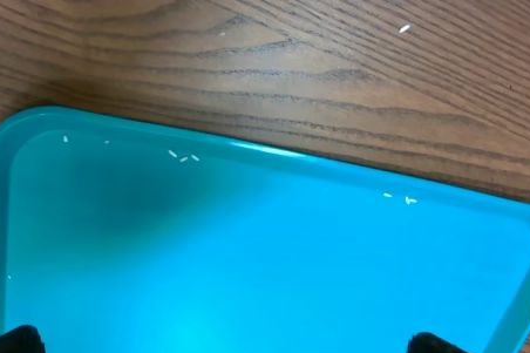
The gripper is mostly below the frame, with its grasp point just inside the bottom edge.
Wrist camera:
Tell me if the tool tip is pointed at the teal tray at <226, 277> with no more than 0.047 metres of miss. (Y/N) N
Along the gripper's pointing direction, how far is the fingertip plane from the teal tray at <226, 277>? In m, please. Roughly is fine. 0.15
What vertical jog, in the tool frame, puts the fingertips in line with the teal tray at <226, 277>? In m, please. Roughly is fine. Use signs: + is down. 0.09
